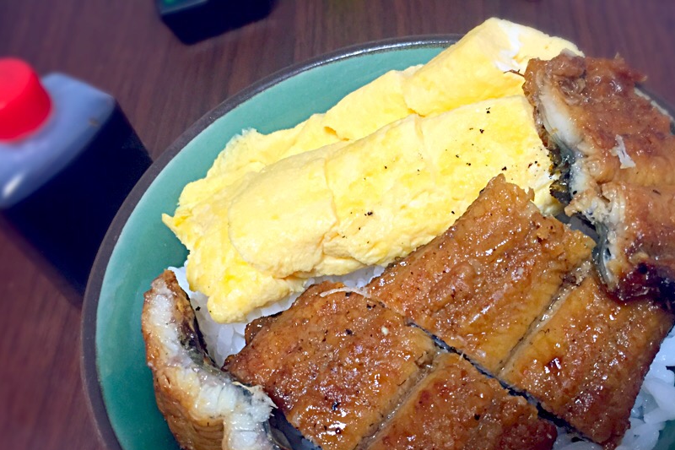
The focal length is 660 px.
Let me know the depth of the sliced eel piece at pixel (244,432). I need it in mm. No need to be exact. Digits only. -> 143
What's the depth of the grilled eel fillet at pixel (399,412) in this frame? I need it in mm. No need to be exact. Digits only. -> 147
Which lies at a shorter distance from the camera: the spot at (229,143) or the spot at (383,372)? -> spot at (383,372)
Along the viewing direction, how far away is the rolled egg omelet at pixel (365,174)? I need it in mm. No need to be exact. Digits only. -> 168
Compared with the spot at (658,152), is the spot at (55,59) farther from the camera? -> No
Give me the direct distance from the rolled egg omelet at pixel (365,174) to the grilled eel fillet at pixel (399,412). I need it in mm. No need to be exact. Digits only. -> 61
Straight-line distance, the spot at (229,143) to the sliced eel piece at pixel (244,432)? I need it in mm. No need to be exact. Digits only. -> 94
